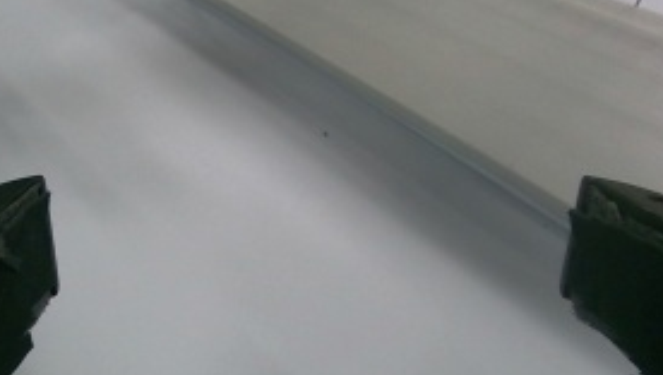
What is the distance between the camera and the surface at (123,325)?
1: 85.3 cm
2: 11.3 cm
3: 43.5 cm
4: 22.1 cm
4
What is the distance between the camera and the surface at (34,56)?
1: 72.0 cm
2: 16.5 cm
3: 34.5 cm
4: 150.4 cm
3
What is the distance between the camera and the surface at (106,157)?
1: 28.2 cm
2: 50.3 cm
1
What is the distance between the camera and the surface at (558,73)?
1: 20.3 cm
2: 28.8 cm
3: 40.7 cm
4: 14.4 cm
2
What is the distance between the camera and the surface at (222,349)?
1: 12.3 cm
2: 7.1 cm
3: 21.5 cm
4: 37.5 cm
3
